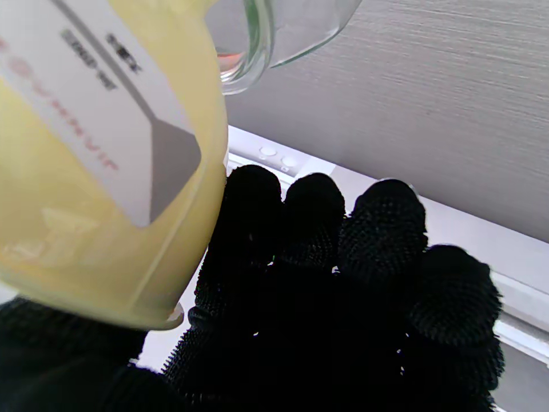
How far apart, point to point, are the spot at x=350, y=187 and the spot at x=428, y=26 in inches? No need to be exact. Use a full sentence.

The direct distance between the spot at x=350, y=187 and the spot at x=428, y=26 works out to 9 inches.

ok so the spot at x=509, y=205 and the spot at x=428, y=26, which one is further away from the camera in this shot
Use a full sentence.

Of the spot at x=509, y=205 and the spot at x=428, y=26, the one farther from the camera is the spot at x=509, y=205.

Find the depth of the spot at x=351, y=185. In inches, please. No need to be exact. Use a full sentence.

From the lens, the spot at x=351, y=185 is about 16 inches away.

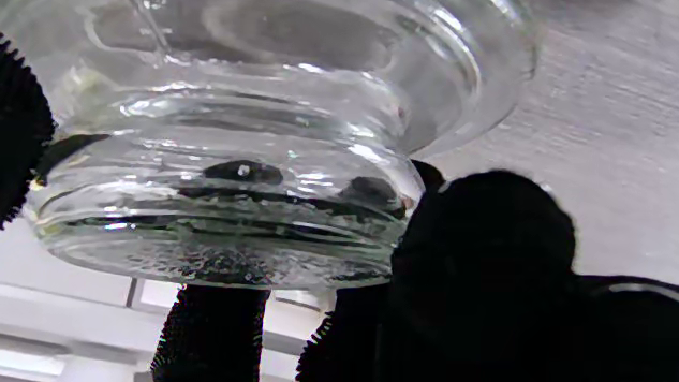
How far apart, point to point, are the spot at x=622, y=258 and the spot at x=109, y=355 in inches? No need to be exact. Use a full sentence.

The direct distance between the spot at x=622, y=258 and the spot at x=109, y=355 works out to 15 inches.

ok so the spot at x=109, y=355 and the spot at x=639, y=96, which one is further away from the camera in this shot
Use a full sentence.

Of the spot at x=109, y=355 and the spot at x=639, y=96, the one farther from the camera is the spot at x=109, y=355.

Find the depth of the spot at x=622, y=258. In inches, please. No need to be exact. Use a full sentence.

From the lens, the spot at x=622, y=258 is about 11 inches away.

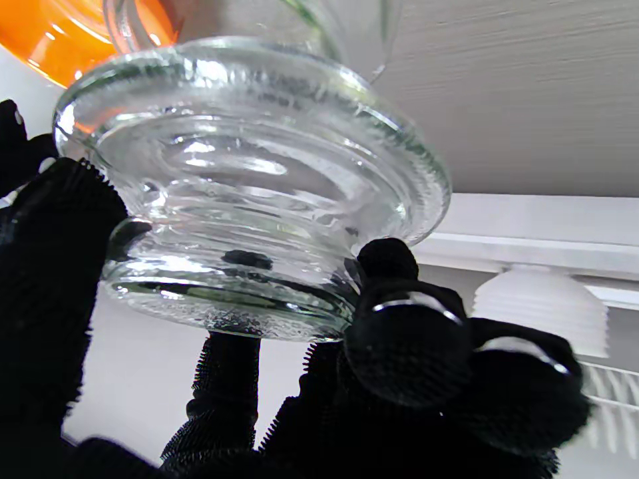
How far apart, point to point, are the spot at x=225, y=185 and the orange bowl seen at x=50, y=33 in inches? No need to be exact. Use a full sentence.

The direct distance between the spot at x=225, y=185 and the orange bowl seen at x=50, y=33 works out to 14 inches.

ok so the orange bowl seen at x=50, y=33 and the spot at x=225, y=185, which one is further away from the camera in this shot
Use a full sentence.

Of the orange bowl seen at x=50, y=33 and the spot at x=225, y=185, the one farther from the camera is the orange bowl seen at x=50, y=33.

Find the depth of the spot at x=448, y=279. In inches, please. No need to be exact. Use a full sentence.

From the lens, the spot at x=448, y=279 is about 16 inches away.

